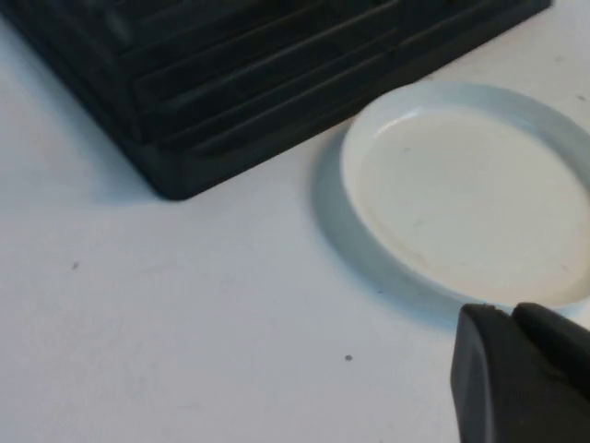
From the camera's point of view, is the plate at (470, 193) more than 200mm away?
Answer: yes
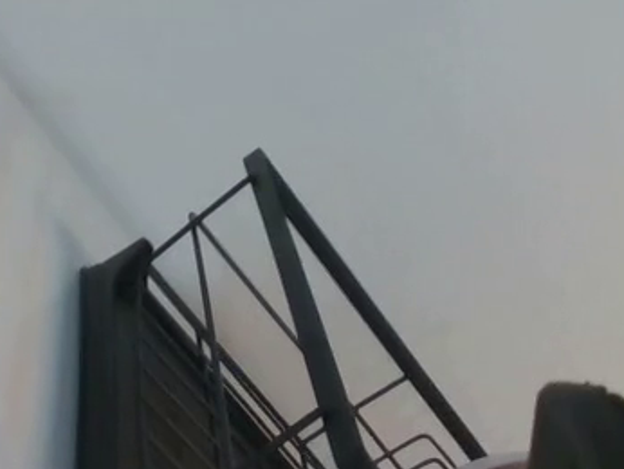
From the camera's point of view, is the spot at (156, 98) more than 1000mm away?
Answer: no
